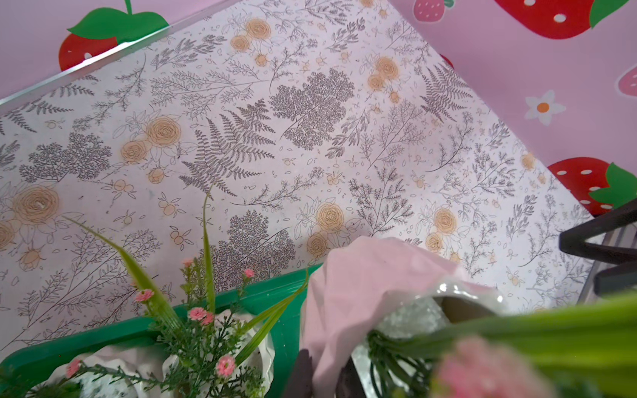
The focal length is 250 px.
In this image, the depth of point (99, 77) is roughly 34.3cm.
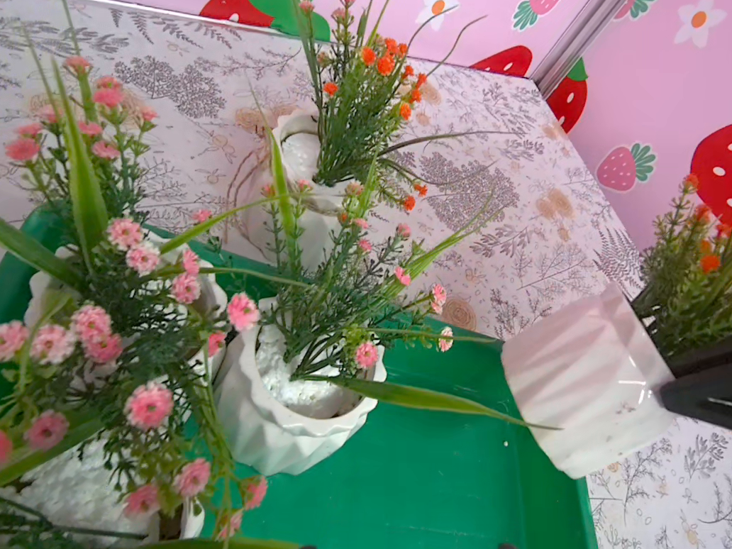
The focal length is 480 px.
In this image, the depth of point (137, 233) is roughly 17.5cm.
